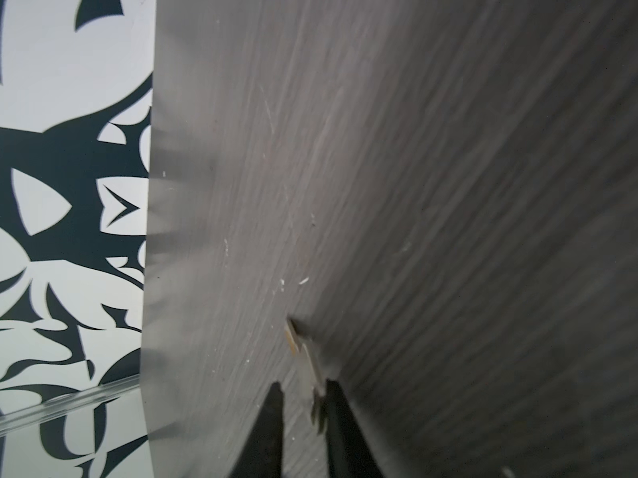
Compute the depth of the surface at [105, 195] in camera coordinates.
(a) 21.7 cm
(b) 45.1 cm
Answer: b
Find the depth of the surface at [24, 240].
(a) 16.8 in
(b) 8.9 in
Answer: a
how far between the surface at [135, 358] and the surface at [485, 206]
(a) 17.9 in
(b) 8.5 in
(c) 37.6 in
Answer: c
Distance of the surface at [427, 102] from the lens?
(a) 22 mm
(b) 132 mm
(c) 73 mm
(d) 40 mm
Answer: c
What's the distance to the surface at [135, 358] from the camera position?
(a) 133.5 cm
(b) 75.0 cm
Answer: b
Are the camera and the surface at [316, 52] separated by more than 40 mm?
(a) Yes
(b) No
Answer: a
